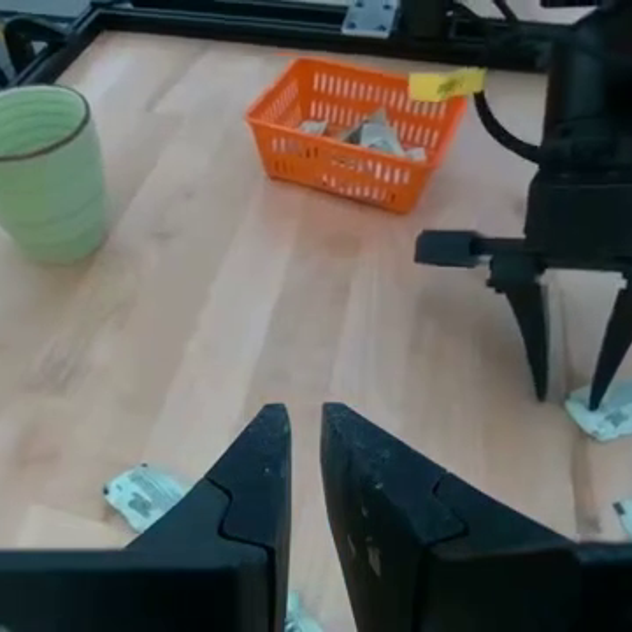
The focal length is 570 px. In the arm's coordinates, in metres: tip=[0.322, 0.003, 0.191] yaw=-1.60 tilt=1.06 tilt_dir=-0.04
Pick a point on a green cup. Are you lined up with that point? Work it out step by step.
Green cup: pixel (25, 134)
Where the gripper would land if it went straight down: below the image
Gap right in the image ≈ -0.162 m
Gap up in the image ≈ 0.295 m
Image right, in the arm's axes = (cos(yaw), sin(yaw)) = (cos(-1.60), sin(-1.60)) = (-0.029, -1.000)
Image up, in the arm's axes = (-sin(yaw), cos(yaw)) = (1.000, -0.029)
Move = gap right × image right + gap up × image up = -0.162 × (-0.029, -1.000) + 0.295 × (1.000, -0.029) = (0.300, 0.153) m
Goal = tip + move = (0.322, 0.003) + (0.300, 0.153) = (0.622, 0.156) m
Distance to move = √(0.300² + 0.153²) = 0.337 m
Lined up (within 0.02 m)? 0.337 ≥ 0.02, so no
